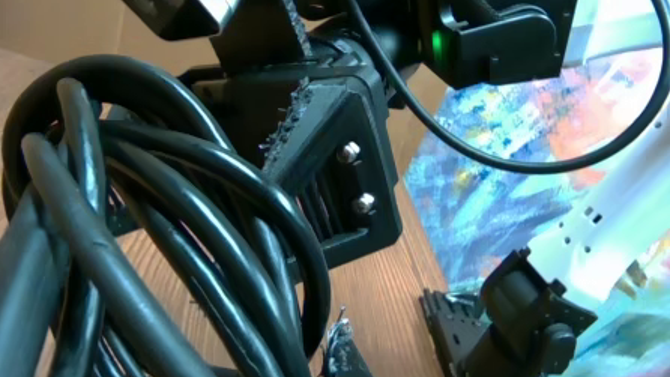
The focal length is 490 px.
Input: Not the pixel distance, the real one: how far is the spot at (488, 202) from the spot at (122, 161)?
Output: 1.055 m
Input: How far apart are the spot at (274, 326) and the spot at (358, 21) in real space, point to point?
Output: 0.182 m
Input: Which is at a greater distance from the camera, the spot at (488, 202) or the spot at (326, 53)?
Output: the spot at (488, 202)
Input: Next, the distance between the spot at (87, 186) and the spot at (601, 196).
Output: 0.431 m
Input: From the camera's point of view, is the spot at (358, 21) or the spot at (274, 326) farther away?
Output: the spot at (358, 21)
Input: Compute the depth of the spot at (87, 186) in camera coordinates.
Output: 0.075 m
Input: Depth of the spot at (601, 196) from the viewer?
Output: 0.418 m
Input: how far away is the spot at (122, 161) from the camera in this shot
Output: 0.084 m
